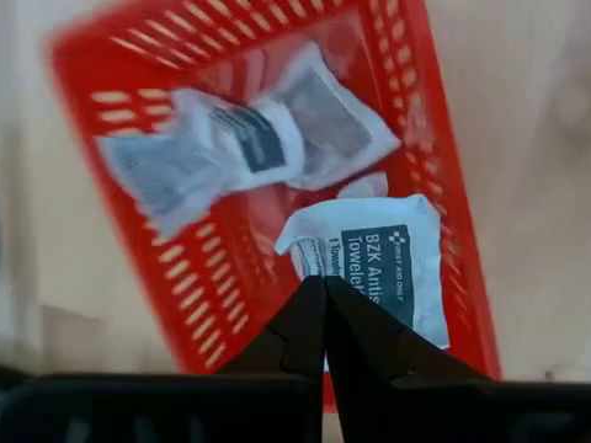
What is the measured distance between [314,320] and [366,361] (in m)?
0.01

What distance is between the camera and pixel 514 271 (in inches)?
7.49

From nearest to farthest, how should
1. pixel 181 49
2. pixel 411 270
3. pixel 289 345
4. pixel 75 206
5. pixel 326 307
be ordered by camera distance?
pixel 289 345 → pixel 326 307 → pixel 411 270 → pixel 181 49 → pixel 75 206

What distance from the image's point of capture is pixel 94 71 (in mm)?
143

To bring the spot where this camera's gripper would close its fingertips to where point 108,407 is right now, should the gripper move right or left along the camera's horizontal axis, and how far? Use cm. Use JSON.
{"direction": "left", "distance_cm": 2.0}

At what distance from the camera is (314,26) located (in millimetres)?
165

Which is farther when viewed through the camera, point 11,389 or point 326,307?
point 326,307

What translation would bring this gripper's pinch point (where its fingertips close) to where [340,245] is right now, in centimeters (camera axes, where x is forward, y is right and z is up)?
(3.0, 1.2, 1.2)

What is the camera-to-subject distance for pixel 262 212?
0.19 metres

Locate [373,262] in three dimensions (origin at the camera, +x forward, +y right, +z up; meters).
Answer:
(0.140, 0.027, -0.014)

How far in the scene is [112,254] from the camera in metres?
0.22

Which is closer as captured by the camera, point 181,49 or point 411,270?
point 411,270

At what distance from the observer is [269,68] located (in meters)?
0.17

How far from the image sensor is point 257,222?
191 mm

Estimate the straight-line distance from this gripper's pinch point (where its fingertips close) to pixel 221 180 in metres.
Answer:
0.08

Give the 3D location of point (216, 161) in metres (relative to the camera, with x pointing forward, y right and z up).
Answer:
(0.166, -0.033, 0.025)

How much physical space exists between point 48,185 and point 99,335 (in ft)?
0.31

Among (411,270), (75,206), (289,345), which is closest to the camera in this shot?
(289,345)

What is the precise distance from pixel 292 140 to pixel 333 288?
3.31 inches

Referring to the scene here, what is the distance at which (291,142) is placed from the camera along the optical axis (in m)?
0.16

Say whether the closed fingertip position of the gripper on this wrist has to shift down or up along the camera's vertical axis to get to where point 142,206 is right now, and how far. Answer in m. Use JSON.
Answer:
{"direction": "up", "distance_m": 0.026}

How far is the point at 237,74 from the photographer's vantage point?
17.4 centimetres

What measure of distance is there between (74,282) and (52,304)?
24 mm

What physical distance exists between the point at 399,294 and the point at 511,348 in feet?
0.33

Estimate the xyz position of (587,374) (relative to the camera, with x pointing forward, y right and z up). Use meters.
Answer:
(0.197, 0.140, -0.074)

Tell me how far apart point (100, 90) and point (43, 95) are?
0.08m

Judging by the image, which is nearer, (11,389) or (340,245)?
(11,389)
